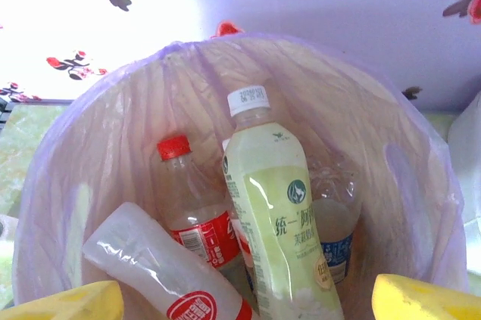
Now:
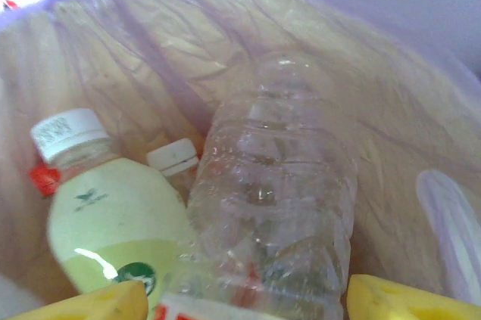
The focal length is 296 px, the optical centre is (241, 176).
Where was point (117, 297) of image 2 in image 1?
on the gripper
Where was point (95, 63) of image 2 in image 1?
[180, 88]
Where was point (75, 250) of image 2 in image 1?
moved
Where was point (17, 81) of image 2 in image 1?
[138, 99]
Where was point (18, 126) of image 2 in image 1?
[135, 127]
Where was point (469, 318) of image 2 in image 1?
on the gripper
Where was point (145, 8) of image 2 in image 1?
[214, 54]
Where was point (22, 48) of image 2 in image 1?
[144, 80]
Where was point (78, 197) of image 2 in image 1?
moved
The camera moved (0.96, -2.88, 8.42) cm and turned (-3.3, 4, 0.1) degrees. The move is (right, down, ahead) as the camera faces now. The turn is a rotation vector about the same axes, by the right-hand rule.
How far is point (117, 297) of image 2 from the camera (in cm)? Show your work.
In image 1: it moves with the camera, so can't triangulate
Depth by eye ≈ 7.7 cm
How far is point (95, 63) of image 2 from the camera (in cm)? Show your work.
In image 1: (180, 88)
Lens distortion: small
With the camera's turn undone = (180, 88) rotated by (3.3, -4, -0.1) degrees = (157, 68)
Shift in x = 157 − 95 = 62 px
Pixels from centre = 157 − 241 = -84 px
Depth = (focal length × move right − pixels from centre × move ahead) ÷ shift = (296 × 0.96 − (-84) × 8.42) ÷ 62 = (284.16 − (-707.28)) ÷ 62 = 991.44 ÷ 62 = 16.0 cm
